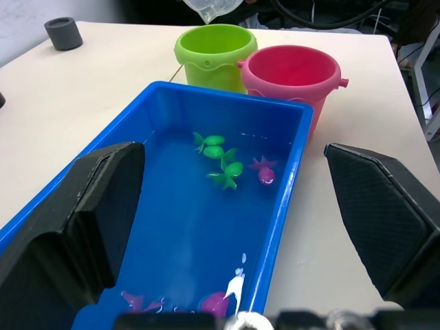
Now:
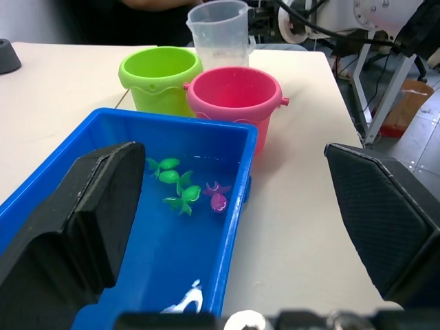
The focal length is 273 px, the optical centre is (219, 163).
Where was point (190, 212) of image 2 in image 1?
[235, 186]
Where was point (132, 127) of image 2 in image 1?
[185, 101]
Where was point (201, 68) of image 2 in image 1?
[256, 46]
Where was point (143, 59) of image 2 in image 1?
[199, 35]
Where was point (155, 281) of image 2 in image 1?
[200, 249]
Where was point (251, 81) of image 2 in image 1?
[308, 61]
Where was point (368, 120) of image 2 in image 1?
[428, 116]
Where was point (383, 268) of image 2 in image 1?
on the gripper
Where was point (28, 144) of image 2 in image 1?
[88, 114]
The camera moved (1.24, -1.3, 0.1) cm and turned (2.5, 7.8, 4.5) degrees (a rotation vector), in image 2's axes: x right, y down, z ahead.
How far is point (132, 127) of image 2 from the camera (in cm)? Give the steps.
Same point in image 1: (185, 101)
Lens distortion: small
Corrected for the turn = (185, 101) rotated by (-2.5, -7.8, -4.5) degrees = (142, 116)
Parallax in y = 116 - 127 = -11 px
Pixels from centre = 116 - 163 = -47 px
Depth = (focal length * move down - pixels from centre * move ahead) / parallax = (273 * (-1.3) - (-47) * 0.1) / (-11) = (-354.9 - (-4.7)) / (-11) = -350.2 / (-11) = 31.8 cm
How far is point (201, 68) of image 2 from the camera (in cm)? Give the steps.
Same point in image 1: (256, 46)
Lens distortion: small
Corrected for the turn = (256, 46) rotated by (-2.5, -7.8, -4.5) degrees = (210, 60)
Parallax in x = 210 - 201 = 9 px, too small to triangulate
Depth ≈ 37.5 cm
